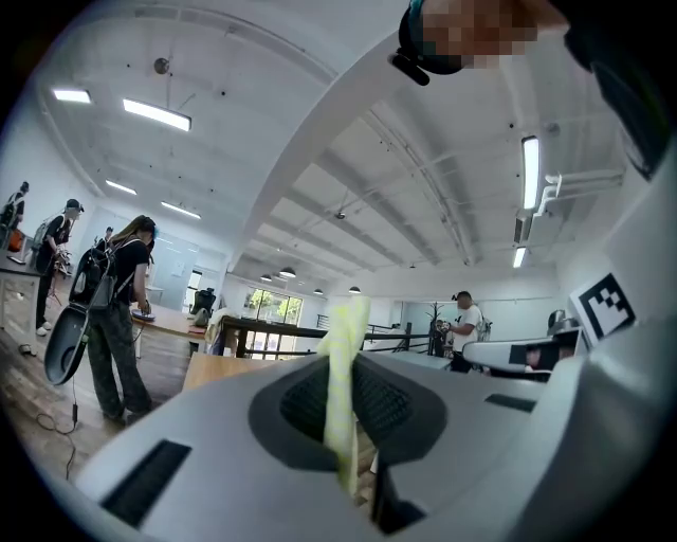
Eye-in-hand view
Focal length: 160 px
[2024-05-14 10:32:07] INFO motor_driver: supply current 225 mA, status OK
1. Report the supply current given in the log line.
225 mA
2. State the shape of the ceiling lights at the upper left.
Long, thin rectangles
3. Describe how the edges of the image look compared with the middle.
The corners fade to black and straight lines bend there, as with a fisheye lens.
4. camera to the spot at pixel (345, 180) distance pls
I need it in feet.
8.8 feet
5. Can you tell how far the spot at pixel (278, 186) is from the camera (feet)?
4.1 feet
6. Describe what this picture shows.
A wide-angle view from a gripper holding a pale yellow-green cloth in a bright white room, where several people are standing near tables.
